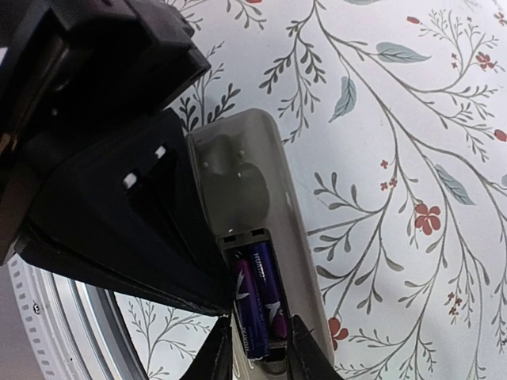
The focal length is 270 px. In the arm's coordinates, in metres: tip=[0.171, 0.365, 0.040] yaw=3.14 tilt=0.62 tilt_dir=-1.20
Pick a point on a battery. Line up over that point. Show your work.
Battery: pixel (259, 252)
Spot straight below the gripper: (263, 318)
Gap right in the image ≈ -0.002 m
Gap up in the image ≈ 0.028 m
Image right, in the arm's axes = (cos(yaw), sin(yaw)) = (cos(3.14), sin(3.14)) = (-1.000, 0.002)
Image up, in the arm's axes = (-sin(yaw), cos(yaw)) = (-0.002, -1.000)
Move = gap right × image right + gap up × image up = -0.002 × (-1.000, 0.002) + 0.028 × (-0.002, -1.000) = (0.002, -0.028) m
New position = tip + move = (0.171, 0.365) + (0.002, -0.028) = (0.173, 0.337) m
Distance to move = √(0.002² + (-0.028)²) = 0.028 m
Lined up before moving (within 0.02 m)? 0.028 ≥ 0.02, so no
